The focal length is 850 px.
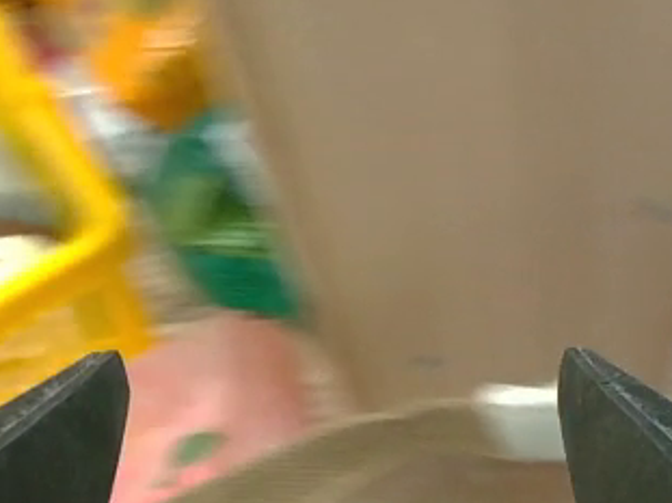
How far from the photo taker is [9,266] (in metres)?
0.589

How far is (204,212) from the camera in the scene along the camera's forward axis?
1.037 feet

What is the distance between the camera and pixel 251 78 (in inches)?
8.61

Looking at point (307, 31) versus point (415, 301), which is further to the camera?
point (415, 301)

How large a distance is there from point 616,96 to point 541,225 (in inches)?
2.17

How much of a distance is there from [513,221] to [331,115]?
100 millimetres

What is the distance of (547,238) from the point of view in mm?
324

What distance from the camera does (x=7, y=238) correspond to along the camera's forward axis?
2.010 ft

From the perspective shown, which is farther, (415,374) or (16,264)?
(16,264)

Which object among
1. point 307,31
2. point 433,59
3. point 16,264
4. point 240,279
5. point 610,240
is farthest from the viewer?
point 16,264

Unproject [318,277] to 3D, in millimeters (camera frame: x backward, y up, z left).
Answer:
(-275, -8, 5)

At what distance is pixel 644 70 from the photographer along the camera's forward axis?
0.291 meters

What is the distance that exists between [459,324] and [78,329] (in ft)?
0.641

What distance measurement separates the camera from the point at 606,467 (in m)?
0.118

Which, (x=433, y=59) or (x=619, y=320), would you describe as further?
(x=619, y=320)

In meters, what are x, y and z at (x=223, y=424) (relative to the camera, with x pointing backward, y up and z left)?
(-0.416, -0.084, 0.054)

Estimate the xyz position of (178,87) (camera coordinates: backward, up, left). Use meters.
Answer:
(-0.361, 0.069, 0.066)

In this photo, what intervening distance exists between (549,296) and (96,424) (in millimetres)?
251

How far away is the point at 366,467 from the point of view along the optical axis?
291mm

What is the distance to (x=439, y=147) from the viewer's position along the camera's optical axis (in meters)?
0.265

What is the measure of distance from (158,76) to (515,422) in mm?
200

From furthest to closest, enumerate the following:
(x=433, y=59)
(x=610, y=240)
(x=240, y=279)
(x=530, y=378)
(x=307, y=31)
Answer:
(x=530, y=378) → (x=610, y=240) → (x=240, y=279) → (x=433, y=59) → (x=307, y=31)

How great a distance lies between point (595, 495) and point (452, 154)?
0.528 ft
